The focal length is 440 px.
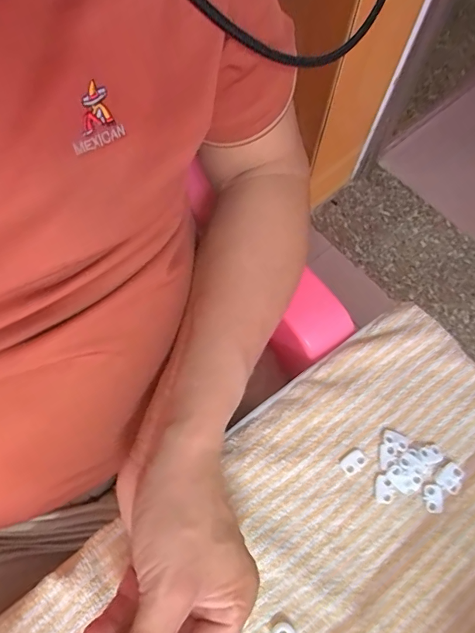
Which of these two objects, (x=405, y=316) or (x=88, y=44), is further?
(x=405, y=316)

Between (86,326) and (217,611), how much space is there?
16.8 cm

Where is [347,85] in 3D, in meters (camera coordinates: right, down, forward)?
(0.192, -0.406, 0.769)

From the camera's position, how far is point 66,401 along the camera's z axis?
0.26m

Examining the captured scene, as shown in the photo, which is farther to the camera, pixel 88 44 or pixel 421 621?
pixel 421 621

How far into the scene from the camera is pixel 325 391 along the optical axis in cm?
32.9

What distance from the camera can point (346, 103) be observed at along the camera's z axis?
0.79 m

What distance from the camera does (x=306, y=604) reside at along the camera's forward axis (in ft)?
0.92

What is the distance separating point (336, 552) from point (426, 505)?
7.1 centimetres

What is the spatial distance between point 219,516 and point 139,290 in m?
0.14

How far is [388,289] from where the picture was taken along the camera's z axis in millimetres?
926

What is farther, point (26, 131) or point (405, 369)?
point (405, 369)

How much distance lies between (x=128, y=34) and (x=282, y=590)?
327mm

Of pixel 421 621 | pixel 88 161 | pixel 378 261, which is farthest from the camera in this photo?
pixel 378 261

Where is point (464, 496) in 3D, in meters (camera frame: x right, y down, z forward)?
(0.160, 0.127, 0.309)

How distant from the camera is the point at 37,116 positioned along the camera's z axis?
191 millimetres

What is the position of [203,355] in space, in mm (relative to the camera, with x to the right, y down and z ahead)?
(-21, 24, 273)

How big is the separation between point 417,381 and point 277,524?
0.15 m

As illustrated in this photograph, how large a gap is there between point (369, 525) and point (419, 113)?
1.04 metres

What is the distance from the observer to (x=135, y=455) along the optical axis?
253 millimetres

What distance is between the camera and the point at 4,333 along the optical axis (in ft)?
0.76

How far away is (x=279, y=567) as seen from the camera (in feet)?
0.95

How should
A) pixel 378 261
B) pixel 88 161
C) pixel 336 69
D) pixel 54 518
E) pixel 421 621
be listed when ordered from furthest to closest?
pixel 378 261 > pixel 336 69 > pixel 54 518 > pixel 421 621 > pixel 88 161
